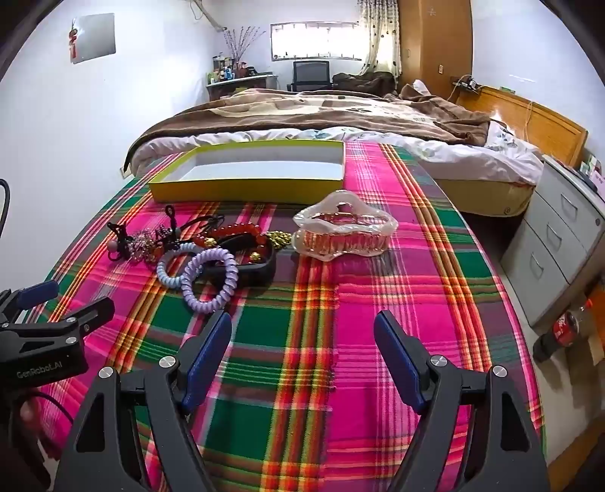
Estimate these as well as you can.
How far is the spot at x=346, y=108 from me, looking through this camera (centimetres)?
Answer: Looks like 113.1 cm.
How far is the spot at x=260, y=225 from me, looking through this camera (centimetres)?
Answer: Looks like 24.3 cm.
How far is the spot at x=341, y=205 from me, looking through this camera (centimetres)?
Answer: Looks like 20.7 cm.
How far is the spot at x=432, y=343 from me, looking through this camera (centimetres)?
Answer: Looks like 13.8 cm.
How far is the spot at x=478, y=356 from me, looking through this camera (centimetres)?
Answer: Looks like 12.3 cm.
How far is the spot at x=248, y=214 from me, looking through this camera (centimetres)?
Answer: Looks like 26.0 cm.
